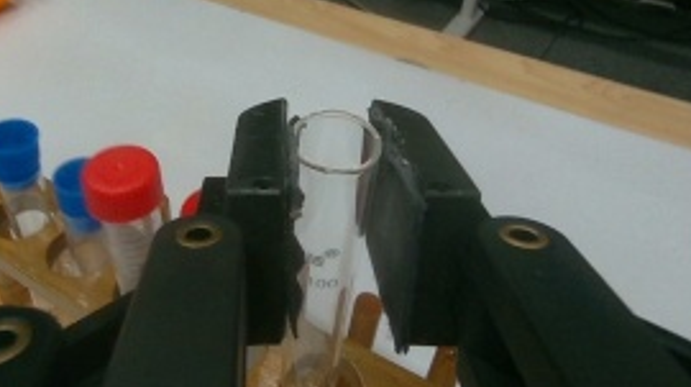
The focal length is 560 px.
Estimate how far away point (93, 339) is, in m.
0.066
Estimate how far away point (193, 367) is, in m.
0.051
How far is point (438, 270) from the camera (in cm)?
7.9
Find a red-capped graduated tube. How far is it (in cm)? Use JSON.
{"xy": [121, 172], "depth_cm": 14.7}
